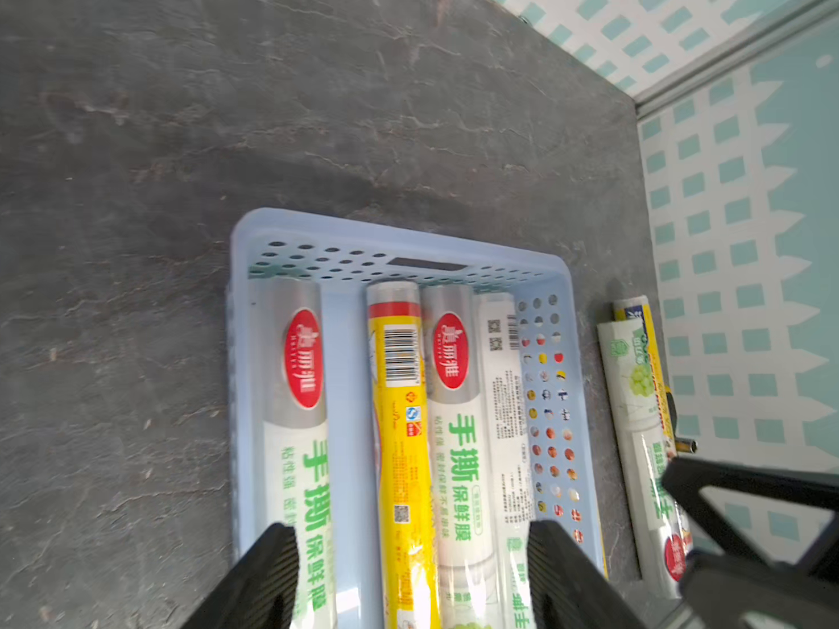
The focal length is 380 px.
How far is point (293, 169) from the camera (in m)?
0.276
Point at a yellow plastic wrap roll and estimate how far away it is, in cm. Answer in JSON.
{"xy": [407, 524], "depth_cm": 25.2}
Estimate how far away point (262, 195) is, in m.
0.261
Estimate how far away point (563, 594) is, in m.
0.075
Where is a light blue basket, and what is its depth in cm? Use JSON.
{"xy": [339, 252], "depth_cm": 21.3}
